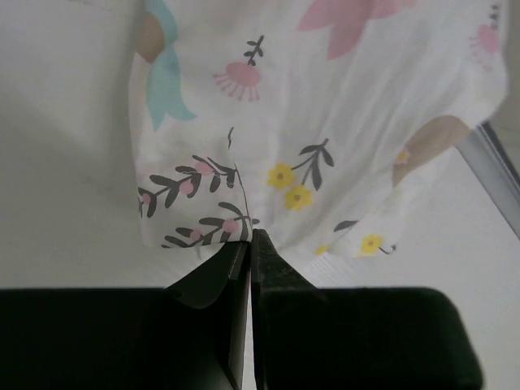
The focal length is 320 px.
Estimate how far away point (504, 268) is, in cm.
27.7
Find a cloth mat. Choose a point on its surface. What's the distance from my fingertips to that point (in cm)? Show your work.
Where the fingertips would meet: at (249, 234), depth: about 14.9 cm
Cloth mat: at (325, 122), depth: about 15.4 cm
Forward = object depth - fingertip depth = 15.4 - 14.9 = 0.5 cm
Right of the fingertips: about 3.6 cm
Down from the fingertips: about -5.4 cm
Straight-line distance = sqrt(forward^2 + right^2 + down^2) = sqrt(0.5^2 + 3.6^2 + (-5.4)^2) = 6.5 cm
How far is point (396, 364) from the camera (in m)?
0.029
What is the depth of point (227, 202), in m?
0.147
